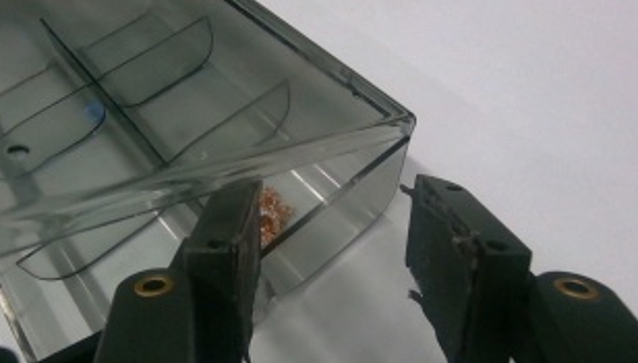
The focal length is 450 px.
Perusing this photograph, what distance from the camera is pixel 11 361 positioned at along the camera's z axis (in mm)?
56

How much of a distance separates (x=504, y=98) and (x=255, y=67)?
112mm

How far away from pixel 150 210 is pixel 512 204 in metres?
0.14

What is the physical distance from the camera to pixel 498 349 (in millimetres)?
79

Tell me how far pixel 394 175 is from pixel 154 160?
4.08 inches

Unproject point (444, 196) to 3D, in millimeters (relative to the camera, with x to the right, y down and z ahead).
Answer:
(26, 3, 94)

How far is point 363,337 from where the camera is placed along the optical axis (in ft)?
0.49

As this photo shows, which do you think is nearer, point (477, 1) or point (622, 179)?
point (622, 179)

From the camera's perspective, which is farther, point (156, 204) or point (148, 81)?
point (148, 81)

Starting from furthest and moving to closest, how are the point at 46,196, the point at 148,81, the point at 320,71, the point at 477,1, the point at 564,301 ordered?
the point at 477,1, the point at 148,81, the point at 46,196, the point at 320,71, the point at 564,301

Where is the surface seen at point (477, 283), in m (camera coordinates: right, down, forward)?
(0.026, 0.017, 0.077)

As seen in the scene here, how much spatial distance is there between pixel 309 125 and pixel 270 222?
0.05 meters

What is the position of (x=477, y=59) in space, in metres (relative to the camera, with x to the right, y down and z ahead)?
(0.076, -0.059, 0.223)

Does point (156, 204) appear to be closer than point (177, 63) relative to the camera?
Yes

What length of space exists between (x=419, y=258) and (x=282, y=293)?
64mm

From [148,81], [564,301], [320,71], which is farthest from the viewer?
[148,81]

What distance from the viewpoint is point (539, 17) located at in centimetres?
23.9

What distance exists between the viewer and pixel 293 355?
0.484ft

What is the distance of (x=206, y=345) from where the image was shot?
0.08 m

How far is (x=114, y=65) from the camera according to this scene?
0.738 ft

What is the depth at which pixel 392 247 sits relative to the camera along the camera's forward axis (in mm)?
169

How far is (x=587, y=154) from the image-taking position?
0.19 meters

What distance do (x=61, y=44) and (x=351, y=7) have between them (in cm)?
15.0
